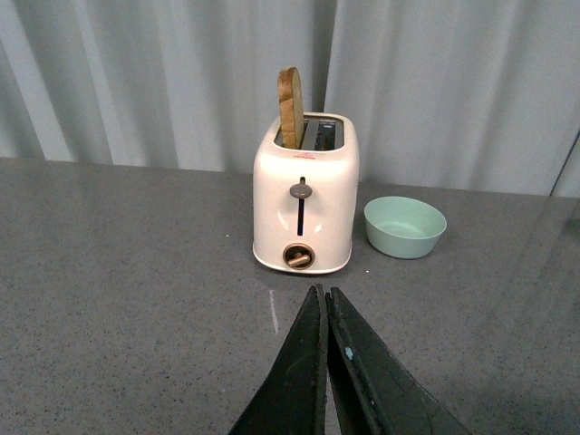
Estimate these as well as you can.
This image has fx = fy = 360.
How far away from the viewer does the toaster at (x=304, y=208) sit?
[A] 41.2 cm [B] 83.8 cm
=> A
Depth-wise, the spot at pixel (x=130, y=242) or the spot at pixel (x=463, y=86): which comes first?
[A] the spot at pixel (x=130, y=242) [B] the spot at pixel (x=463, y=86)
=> A
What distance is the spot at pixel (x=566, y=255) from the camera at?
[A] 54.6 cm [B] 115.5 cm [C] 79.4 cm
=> A
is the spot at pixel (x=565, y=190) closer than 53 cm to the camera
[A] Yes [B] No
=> B
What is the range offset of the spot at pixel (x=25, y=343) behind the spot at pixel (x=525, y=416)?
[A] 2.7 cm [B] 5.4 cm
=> B
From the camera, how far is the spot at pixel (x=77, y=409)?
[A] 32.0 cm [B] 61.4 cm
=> A
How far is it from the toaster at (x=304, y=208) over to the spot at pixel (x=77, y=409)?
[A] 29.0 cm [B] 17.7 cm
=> A
